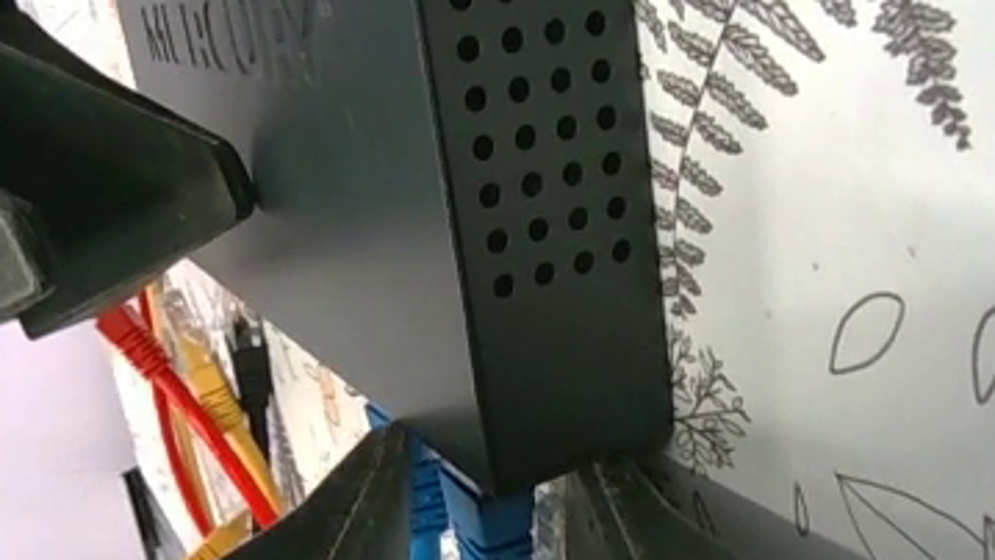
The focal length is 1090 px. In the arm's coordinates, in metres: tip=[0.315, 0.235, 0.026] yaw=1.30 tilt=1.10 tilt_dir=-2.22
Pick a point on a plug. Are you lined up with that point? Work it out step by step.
Plug: at (497, 541)
Where the gripper would land, going straight down: (487, 448)
Gap right in the picture ≈ 0.007 m
Gap up in the picture ≈ -0.010 m
Picture right, in the arm's axes = (cos(yaw), sin(yaw)) = (cos(1.30), sin(1.30)) = (0.267, 0.964)
Picture up, in the arm's axes = (-sin(yaw), cos(yaw)) = (-0.964, 0.267)
Move = gap right × picture right + gap up × picture up = 0.007 × (0.267, 0.964) + (-0.010) × (-0.964, 0.267) = (0.012, 0.004) m
Goal = tip + move = (0.315, 0.235) + (0.012, 0.004) = (0.327, 0.239) m
Distance to move = √(0.012² + 0.004²) = 0.013 m
Lined up (within 0.02 m)? 0.013 < 0.02, so yes
